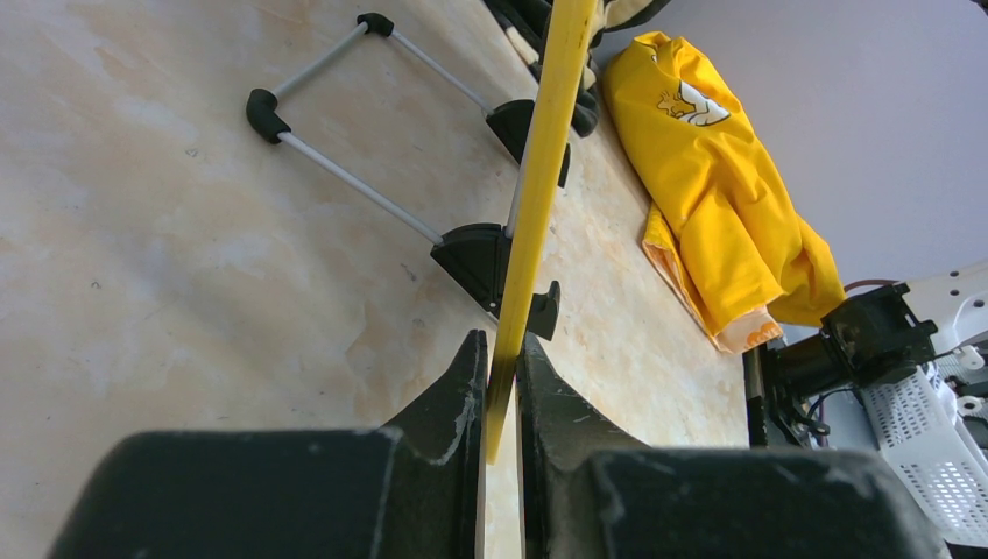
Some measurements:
Prompt: Forward gap along the gripper's axis between gripper tips and the thin metal stand bar at (286, 136)?
[A] 10.1 centimeters [B] 19.0 centimeters
Response: [A] 10.1 centimeters

Prompt: Left or right of the gripper: the thin metal stand bar at (286, 136)?
[A] right [B] left
Response: [B] left

